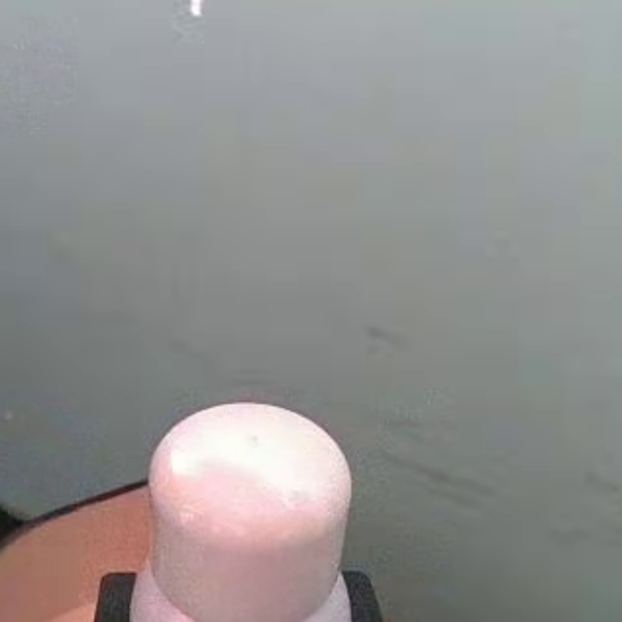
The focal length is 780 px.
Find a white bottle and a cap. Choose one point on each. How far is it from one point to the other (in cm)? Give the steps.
White bottle: pixel (240, 617), depth ≈ 12.4 cm
Cap: pixel (250, 483), depth ≈ 12.1 cm
Gap in the image plane ≈ 2.2 cm
Depth gap = 12.4 − 12.1 = 0.3 cm
Distance = √(gap in the image plane² + depth gap²) = √(2.2² + 0.3²) = 2.2 cm
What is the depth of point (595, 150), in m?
0.292
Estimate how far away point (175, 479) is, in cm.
12.5
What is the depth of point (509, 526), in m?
0.348
